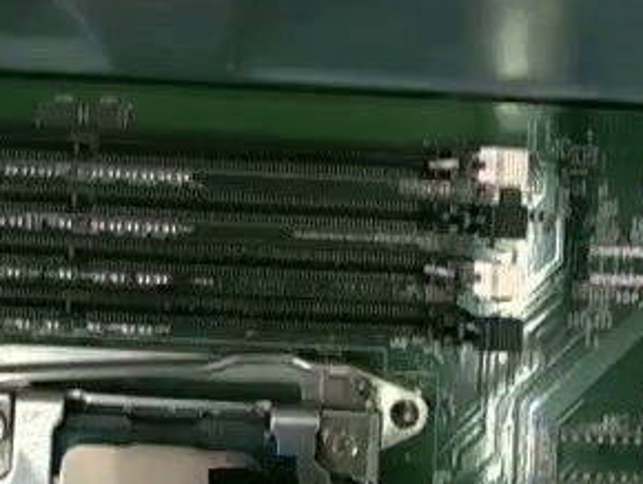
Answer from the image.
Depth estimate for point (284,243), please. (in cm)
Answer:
About 17.5 cm from the camera.
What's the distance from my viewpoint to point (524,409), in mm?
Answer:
Looks like 186 mm.
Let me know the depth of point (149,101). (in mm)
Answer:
It's 169 mm away.
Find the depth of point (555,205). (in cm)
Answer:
It's about 18.4 cm away.
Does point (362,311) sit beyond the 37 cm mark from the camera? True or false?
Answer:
false
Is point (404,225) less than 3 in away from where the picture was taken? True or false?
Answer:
false
